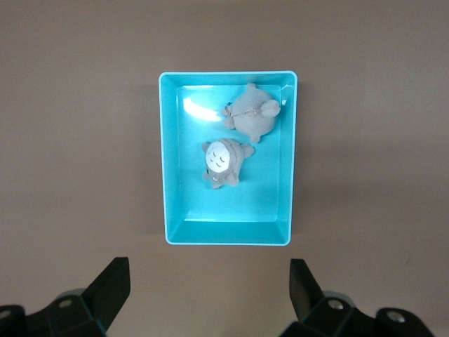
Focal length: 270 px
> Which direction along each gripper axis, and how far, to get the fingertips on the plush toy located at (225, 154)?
right 7 mm; up 62 mm; forward 367 mm
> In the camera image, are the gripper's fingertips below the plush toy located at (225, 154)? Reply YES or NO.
YES
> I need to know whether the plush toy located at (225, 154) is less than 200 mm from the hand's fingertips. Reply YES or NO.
NO
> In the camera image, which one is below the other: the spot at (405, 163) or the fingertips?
the fingertips
